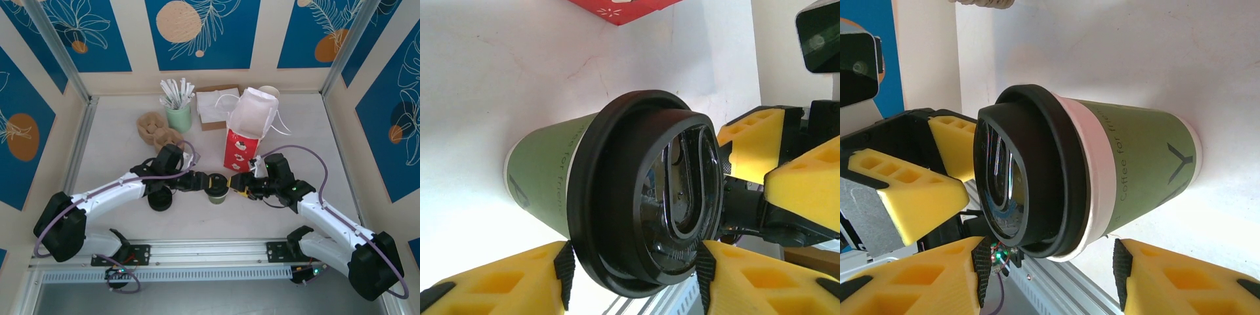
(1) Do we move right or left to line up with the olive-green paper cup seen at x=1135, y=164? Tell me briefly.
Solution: Should be right.
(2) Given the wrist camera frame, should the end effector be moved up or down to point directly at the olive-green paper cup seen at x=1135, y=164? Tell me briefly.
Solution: Head up to aim at the olive-green paper cup seen at x=1135, y=164.
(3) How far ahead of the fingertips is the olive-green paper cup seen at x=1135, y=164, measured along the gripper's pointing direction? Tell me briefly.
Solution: 3.4 cm in the pointing direction.
